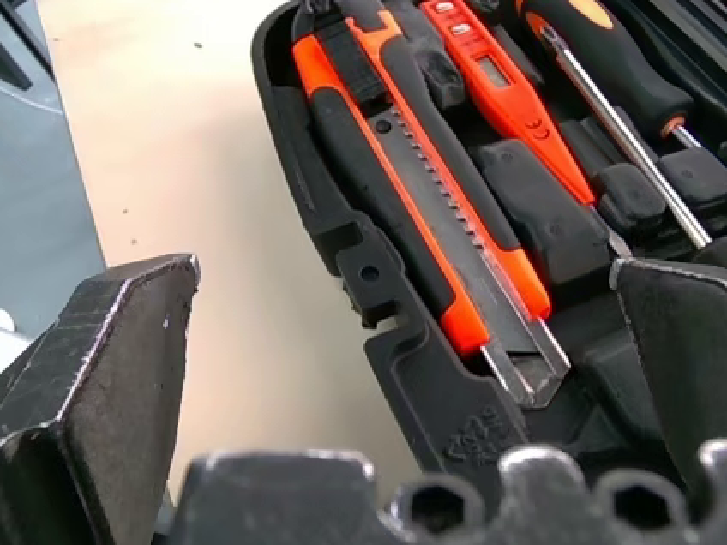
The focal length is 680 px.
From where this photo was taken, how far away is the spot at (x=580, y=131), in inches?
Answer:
8.3
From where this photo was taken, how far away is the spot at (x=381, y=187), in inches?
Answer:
7.6
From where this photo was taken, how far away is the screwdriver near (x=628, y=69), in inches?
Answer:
8.5
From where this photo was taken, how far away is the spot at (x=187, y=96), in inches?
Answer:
10.3
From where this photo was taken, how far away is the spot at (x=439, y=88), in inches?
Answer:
8.8
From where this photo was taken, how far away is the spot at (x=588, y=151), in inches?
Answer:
8.0
